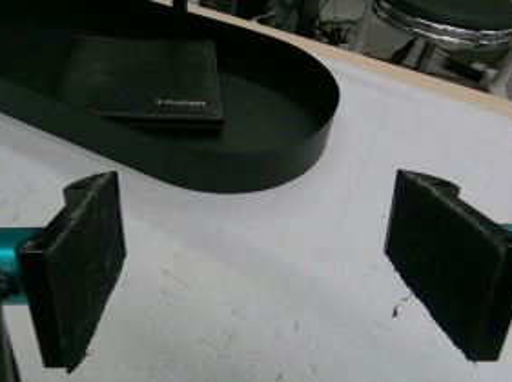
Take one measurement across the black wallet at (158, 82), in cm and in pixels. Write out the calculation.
Physical span ≈ 11.1 cm
Endpoints: (55, 79), (219, 85)
Span in the image = √((219 - 55)² + (85 - 79)²) = 164 px
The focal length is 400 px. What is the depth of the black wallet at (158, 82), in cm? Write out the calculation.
Distance from the camera = focal length · physical span / span in the image = 400 · 11.1 / 164 = 27.1 cm
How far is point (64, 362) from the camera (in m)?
0.08
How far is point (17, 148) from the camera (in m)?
0.24
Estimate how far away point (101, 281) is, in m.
0.09
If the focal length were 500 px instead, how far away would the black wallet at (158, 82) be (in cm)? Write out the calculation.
Distance from the camera = focal length · physical span / span in the image = 500 · 11.1 / 164 = 33.8 cm
